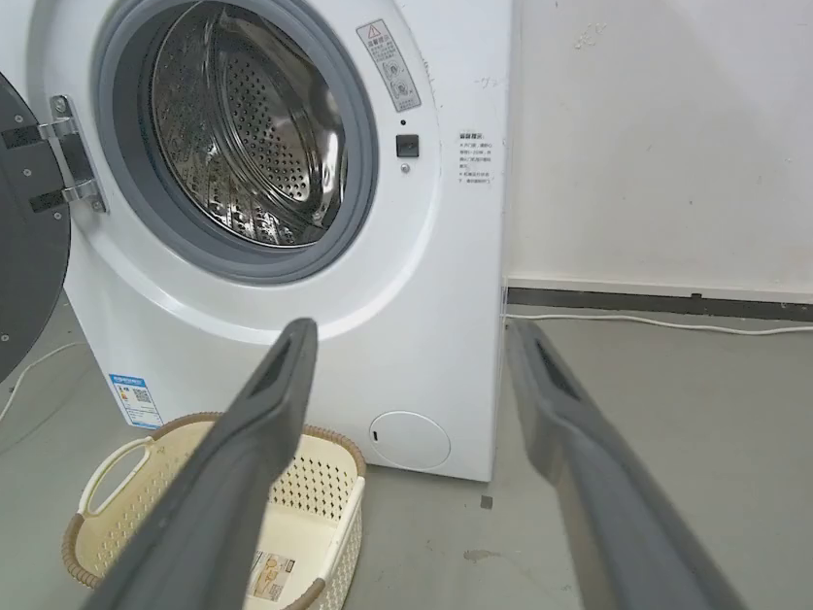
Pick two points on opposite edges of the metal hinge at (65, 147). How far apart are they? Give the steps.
Physical size ≈ 11.6 cm
Edge pixels: (49, 100), (83, 200)
Size in the image = sqrt((83 - 49)^2 + (200 - 100)^2) = 106 px
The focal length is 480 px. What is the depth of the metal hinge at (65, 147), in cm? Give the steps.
Depth = focal length * physical size / size in the image = 480 * 11.6 / 106 = 52.5 cm
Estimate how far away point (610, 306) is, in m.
1.051
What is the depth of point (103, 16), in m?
0.482
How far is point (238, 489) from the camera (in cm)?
7.3
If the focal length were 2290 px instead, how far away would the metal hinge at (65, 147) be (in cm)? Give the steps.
Depth = focal length * physical size / size in the image = 2290 * 11.6 / 106 = 250.6 cm
